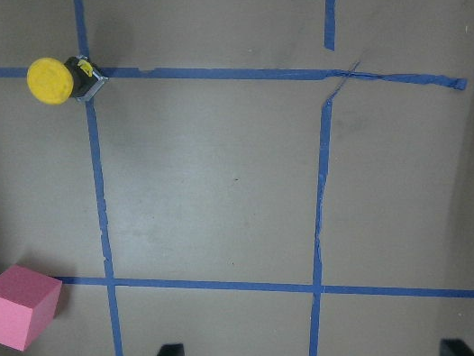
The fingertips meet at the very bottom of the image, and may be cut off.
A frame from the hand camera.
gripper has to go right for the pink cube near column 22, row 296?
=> No.
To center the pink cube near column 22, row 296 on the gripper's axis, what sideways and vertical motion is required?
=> 29.3 centimeters left, then 7.7 centimeters down.
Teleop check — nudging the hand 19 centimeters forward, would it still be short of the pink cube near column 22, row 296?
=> Yes.
